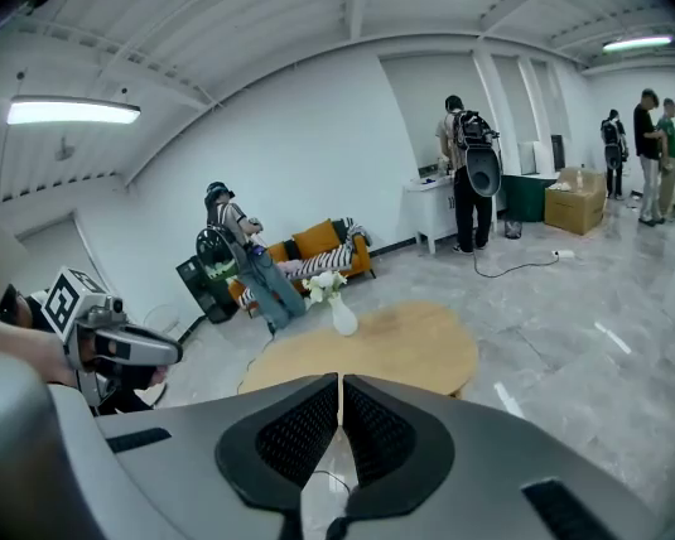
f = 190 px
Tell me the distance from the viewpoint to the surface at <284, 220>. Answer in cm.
244 cm
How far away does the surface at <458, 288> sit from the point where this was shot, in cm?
144 cm
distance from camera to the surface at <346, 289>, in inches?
84 in
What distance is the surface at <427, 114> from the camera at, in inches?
78 in
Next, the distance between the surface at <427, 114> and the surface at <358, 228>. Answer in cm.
183 cm
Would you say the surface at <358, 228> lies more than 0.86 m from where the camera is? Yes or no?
yes
